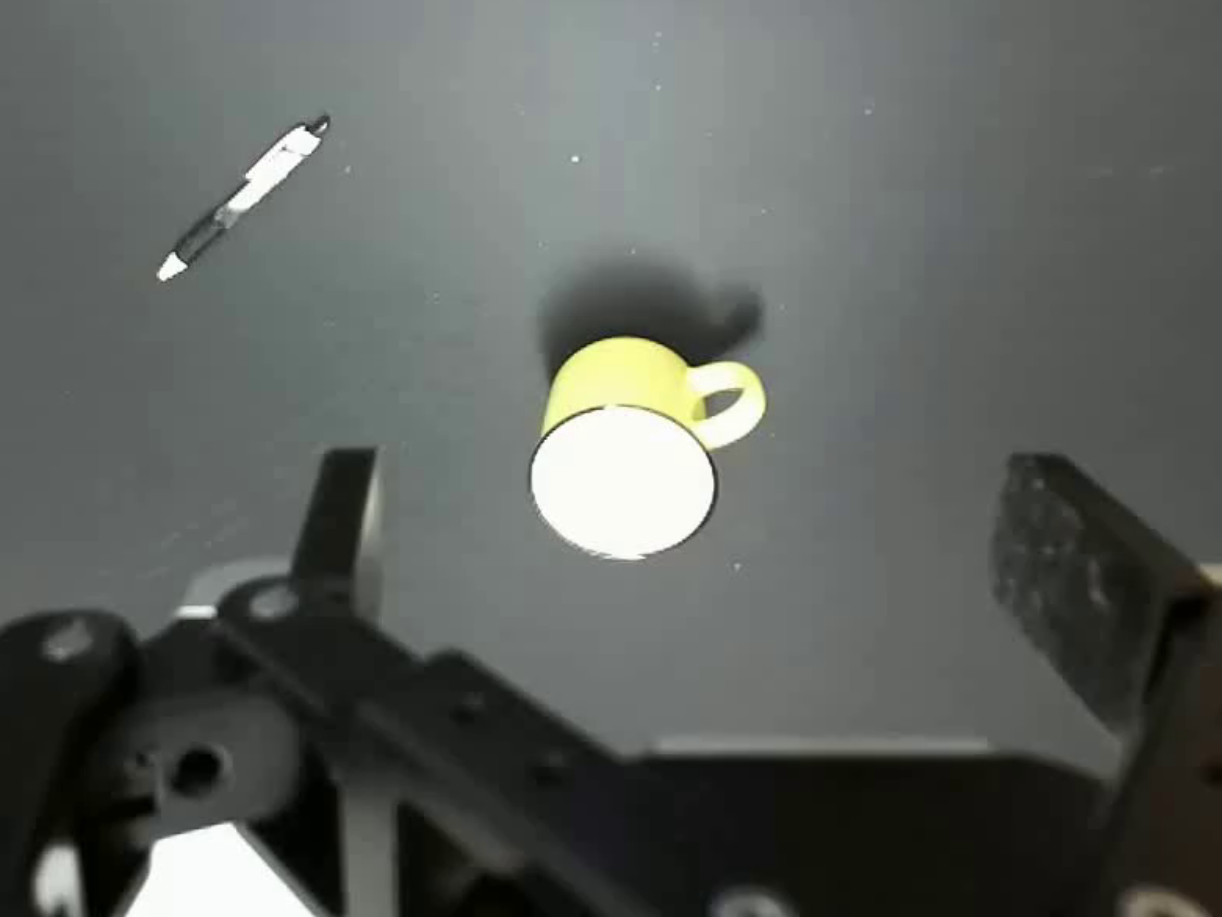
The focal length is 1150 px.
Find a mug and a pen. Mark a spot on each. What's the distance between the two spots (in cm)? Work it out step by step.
Mug: at (623, 476), depth ≈ 57.5 cm
Pen: at (296, 144), depth ≈ 60.7 cm
Offset in the image plane ≈ 24.1 cm
Depth offset = 60.7 - 57.5 = 3.2 cm
Distance = √(offset in the image plane² + depth offset²) = √(24.1² + 3.2²) = 24.3 cm
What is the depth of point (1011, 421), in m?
0.631
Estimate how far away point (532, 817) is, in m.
0.080
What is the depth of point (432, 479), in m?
0.707
